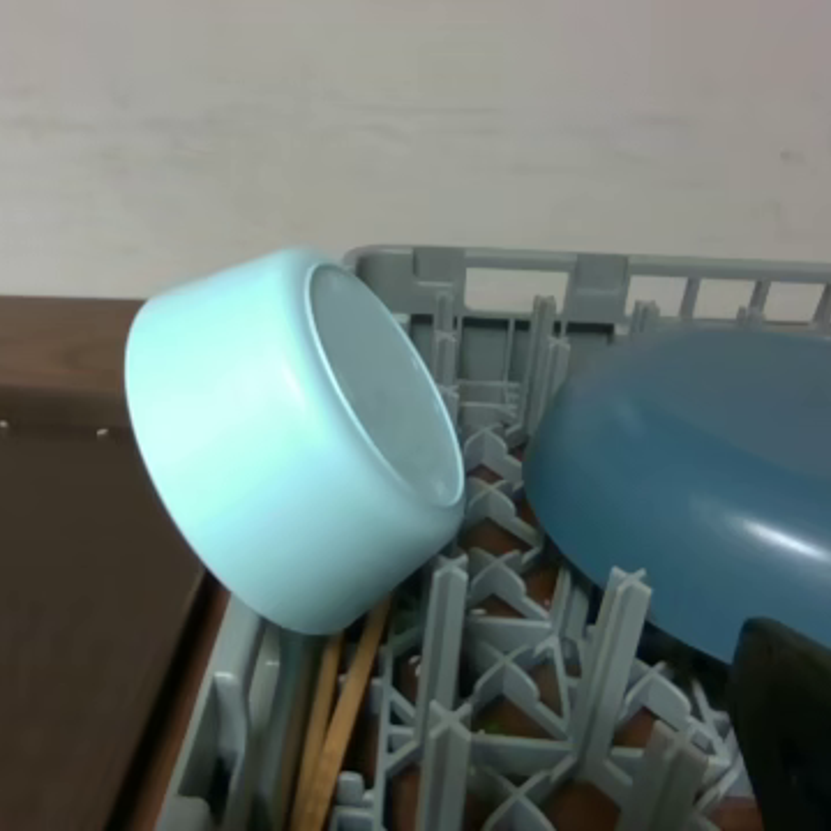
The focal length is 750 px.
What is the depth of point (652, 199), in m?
0.56
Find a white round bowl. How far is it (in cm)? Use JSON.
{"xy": [296, 439], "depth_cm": 18.5}
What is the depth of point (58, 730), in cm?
27.7
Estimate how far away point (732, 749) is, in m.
0.26
